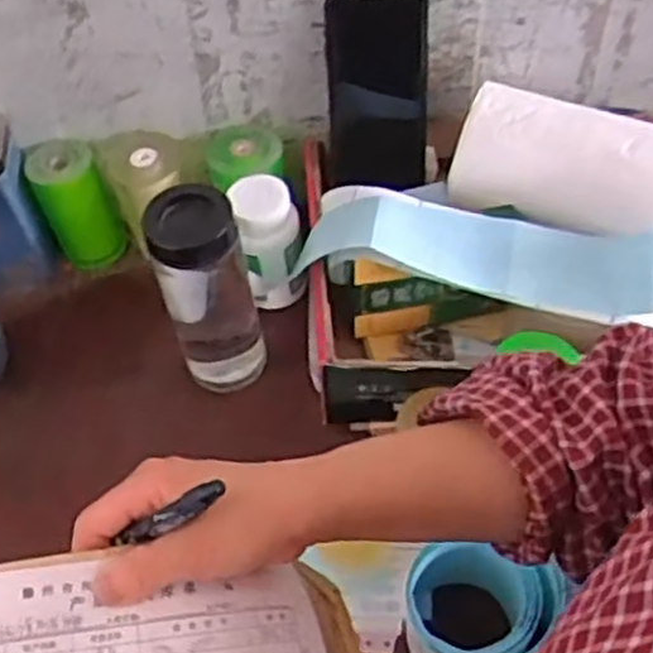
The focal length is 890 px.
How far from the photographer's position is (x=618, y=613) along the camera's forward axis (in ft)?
0.96

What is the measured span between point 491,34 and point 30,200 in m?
0.40

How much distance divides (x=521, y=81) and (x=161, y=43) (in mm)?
295

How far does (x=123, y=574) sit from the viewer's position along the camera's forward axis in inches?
15.59

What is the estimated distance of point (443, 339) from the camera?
2.334 feet

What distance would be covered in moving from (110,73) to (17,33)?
0.07 m

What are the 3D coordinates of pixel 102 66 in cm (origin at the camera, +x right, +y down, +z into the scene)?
(-17.7, -20.5, 71.4)

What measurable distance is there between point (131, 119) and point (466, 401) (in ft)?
1.49

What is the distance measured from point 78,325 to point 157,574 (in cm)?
42.1

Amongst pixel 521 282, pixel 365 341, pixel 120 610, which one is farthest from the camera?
pixel 365 341

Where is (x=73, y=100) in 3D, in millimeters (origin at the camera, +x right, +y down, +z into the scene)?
(-207, -185, 738)

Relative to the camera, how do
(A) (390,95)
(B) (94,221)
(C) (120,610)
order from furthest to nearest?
(A) (390,95), (B) (94,221), (C) (120,610)

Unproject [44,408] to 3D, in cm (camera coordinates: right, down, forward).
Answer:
(-23.4, 6.8, 73.4)

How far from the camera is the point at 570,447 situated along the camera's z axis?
405 millimetres

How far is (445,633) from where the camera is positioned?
0.52 metres

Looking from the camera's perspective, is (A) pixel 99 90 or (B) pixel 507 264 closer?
(B) pixel 507 264

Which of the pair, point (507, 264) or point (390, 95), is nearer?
point (507, 264)

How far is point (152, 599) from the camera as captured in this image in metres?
0.40

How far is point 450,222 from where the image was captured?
26.41 inches

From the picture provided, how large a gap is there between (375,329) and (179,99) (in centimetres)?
25.0

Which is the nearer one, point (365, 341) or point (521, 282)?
point (521, 282)

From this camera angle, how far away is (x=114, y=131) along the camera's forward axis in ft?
2.51

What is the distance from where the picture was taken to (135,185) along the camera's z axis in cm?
73.3
